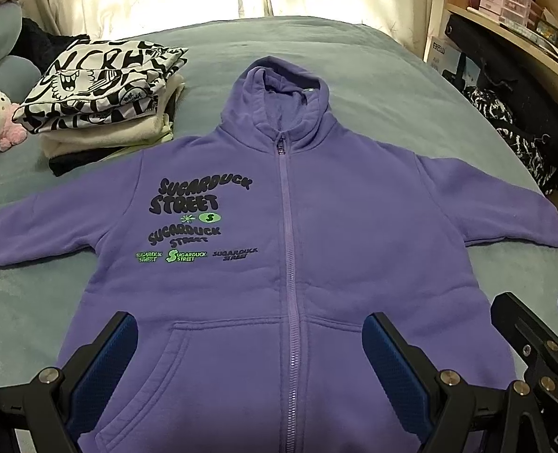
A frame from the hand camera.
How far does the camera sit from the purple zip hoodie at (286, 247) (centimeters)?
About 33.7 cm.

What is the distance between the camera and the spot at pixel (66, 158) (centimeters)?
Close to 44.2 cm.

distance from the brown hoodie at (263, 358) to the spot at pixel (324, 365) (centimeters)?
I can't answer that: there isn't a brown hoodie in the photo.

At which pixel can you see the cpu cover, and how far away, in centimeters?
I'd need a view that shows the cpu cover, and this one doesn't.

